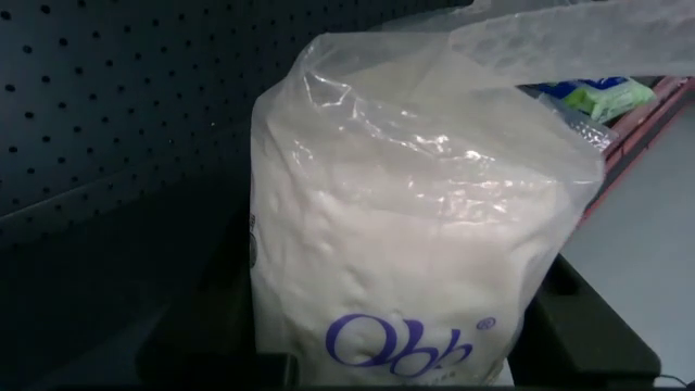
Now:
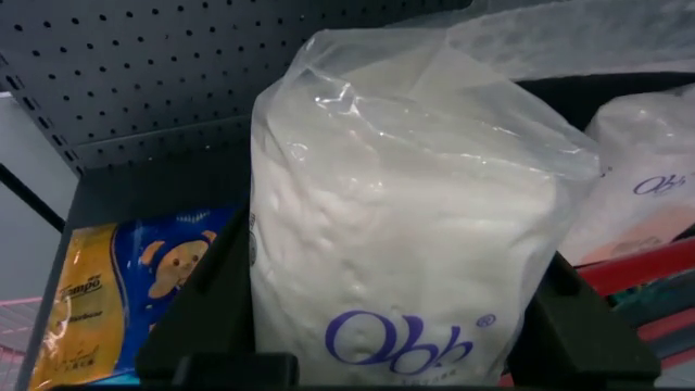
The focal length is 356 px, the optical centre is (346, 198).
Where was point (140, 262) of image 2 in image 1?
out of view
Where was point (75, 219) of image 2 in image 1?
out of view
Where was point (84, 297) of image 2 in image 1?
out of view
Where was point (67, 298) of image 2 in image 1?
out of view
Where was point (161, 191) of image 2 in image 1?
out of view
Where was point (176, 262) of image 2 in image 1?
out of view
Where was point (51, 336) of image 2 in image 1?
out of view
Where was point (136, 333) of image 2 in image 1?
out of view
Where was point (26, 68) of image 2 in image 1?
out of view
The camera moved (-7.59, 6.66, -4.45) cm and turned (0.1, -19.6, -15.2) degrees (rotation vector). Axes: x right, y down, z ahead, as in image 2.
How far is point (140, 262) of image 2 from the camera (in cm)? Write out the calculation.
In image 1: out of view, so can't triangulate
Depth by eye: about 30.0 cm
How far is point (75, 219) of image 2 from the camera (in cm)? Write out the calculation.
In image 1: out of view, so can't triangulate
Depth by eye: about 40.0 cm
